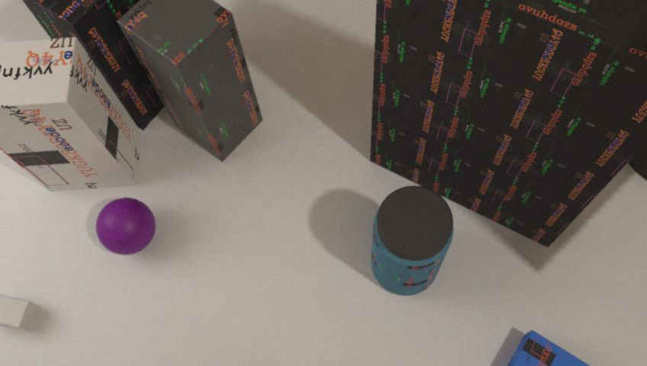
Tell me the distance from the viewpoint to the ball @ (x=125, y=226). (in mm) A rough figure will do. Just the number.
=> 589
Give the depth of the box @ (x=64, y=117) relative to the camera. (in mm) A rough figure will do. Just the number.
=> 526
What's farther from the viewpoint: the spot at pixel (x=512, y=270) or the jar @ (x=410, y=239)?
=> spot at pixel (x=512, y=270)
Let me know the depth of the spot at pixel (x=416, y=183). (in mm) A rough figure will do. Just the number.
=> 647
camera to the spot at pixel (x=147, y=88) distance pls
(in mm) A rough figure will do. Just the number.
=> 655
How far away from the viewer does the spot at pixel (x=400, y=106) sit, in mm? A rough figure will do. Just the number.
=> 529
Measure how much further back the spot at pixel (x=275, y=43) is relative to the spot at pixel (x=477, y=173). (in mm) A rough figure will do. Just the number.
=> 168
